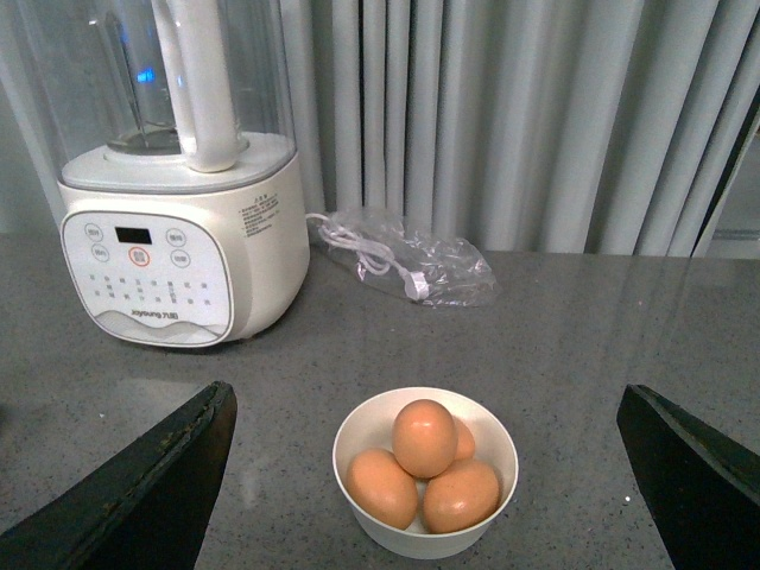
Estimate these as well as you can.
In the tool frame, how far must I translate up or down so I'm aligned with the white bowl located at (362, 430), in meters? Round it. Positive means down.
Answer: 0.18
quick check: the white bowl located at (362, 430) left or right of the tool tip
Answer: left
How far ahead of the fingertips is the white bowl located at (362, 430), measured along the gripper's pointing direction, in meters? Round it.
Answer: 0.17
